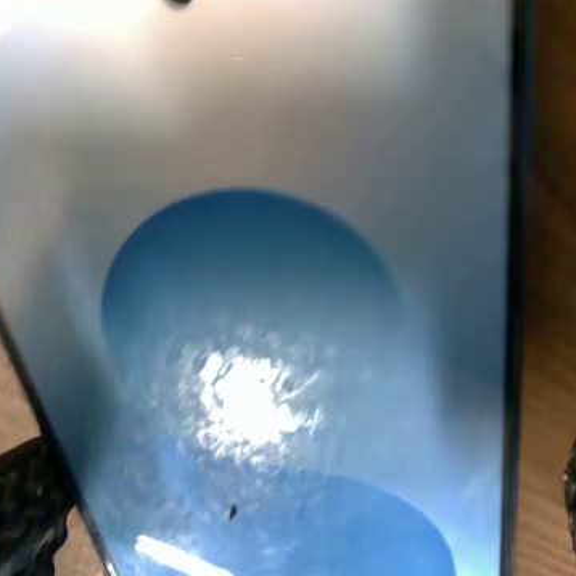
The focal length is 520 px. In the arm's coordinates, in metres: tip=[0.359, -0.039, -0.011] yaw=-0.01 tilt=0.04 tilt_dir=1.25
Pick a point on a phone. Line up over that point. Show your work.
Phone: at (226, 164)
Going straight down, the gripper lands at: (318, 471)
Error right in the image ~ -0.013 m
Error up in the image ~ 0.056 m
Image right, in the arm's axes = (cos(yaw), sin(yaw)) = (cos(-0.01), sin(-0.01)) = (1.000, -0.010)
Image up, in the arm's axes = (-sin(yaw), cos(yaw)) = (0.010, 1.000)
Move = error right * image right + error up * image up = -0.013 * (1.000, -0.010) + 0.056 * (0.010, 1.000) = (-0.012, 0.056) m
Goal = tip + move = (0.359, -0.039) + (-0.012, 0.056) = (0.347, 0.017) m
Length of the move = sqrt((-0.012)**2 + 0.056**2) = 0.057 m
Lined up before the move (within 0.02 m)? 0.057 >= 0.02, so no
